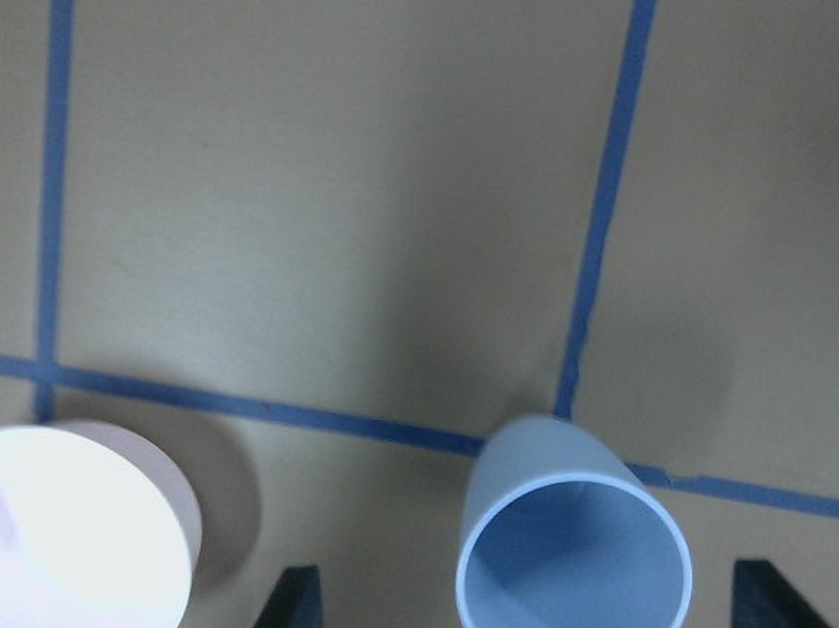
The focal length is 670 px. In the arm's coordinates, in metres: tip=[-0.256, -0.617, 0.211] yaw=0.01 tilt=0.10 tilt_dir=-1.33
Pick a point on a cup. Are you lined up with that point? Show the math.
Cup: pixel (573, 574)
Where the gripper would land: (486, 363)
Error right in the picture ≈ 0.036 m
Error up in the picture ≈ -0.084 m
Picture right, in the arm's axes = (cos(yaw), sin(yaw)) = (cos(0.01), sin(0.01)) = (1.000, 0.010)
Picture up, in the arm's axes = (-sin(yaw), cos(yaw)) = (-0.010, 1.000)
Move = error right × picture right + error up × picture up = 0.036 × (1.000, 0.010) + (-0.084) × (-0.010, 1.000) = (0.037, -0.084) m
New position = tip + move = (-0.256, -0.617) + (0.037, -0.084) = (-0.219, -0.701) m
Length of the move = √(0.037² + (-0.084)²) = 0.092 m
Lined up (within 0.02 m)? 0.092 ≥ 0.02, so no
